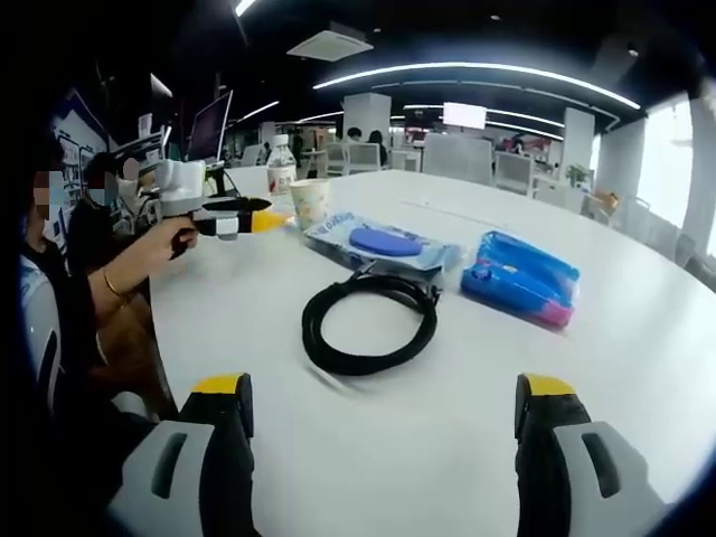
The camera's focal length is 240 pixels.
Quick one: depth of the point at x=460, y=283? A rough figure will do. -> 0.26 meters
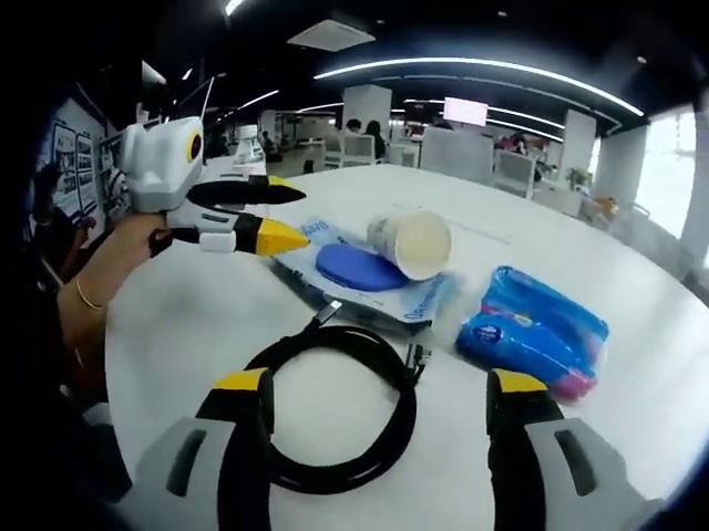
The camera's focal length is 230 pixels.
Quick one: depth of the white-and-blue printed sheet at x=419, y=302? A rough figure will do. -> 0.21 meters
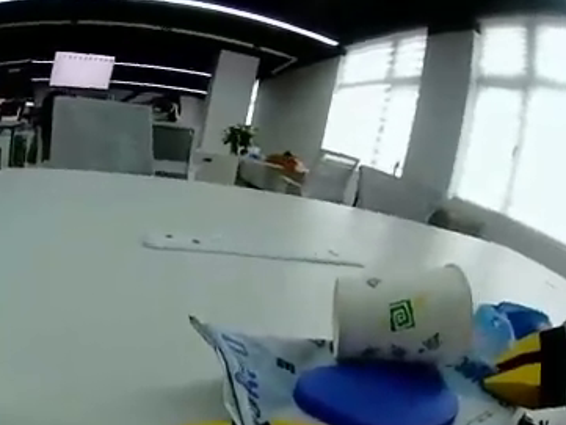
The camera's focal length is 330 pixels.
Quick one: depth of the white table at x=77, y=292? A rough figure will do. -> 0.22 meters
